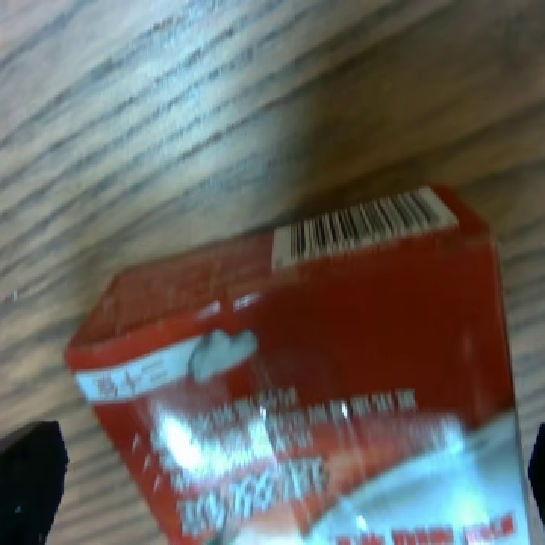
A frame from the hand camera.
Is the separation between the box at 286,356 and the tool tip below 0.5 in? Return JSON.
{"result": false}
